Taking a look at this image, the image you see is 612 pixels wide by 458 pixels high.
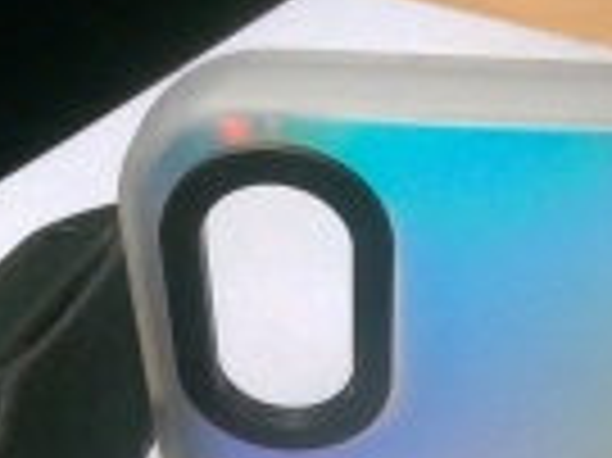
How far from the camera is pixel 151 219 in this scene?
0.073 metres

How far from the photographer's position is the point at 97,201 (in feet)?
1.627

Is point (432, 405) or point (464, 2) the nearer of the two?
point (432, 405)

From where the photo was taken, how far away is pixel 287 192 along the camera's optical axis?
463mm

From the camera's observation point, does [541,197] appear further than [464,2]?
No

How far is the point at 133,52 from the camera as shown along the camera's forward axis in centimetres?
128.0

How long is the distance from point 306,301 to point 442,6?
24.7cm

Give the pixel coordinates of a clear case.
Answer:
(564,433)

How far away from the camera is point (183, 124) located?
7.0cm

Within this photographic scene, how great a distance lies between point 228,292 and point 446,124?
1.169ft

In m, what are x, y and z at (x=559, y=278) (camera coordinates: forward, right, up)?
(0.072, 0.019, -0.004)

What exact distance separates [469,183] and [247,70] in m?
0.018

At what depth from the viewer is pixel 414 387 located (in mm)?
78

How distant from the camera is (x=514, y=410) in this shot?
0.079 metres

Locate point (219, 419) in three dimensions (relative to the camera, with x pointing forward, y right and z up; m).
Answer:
(0.082, -0.007, -0.015)

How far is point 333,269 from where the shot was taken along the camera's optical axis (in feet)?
1.354

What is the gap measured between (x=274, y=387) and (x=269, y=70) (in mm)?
307
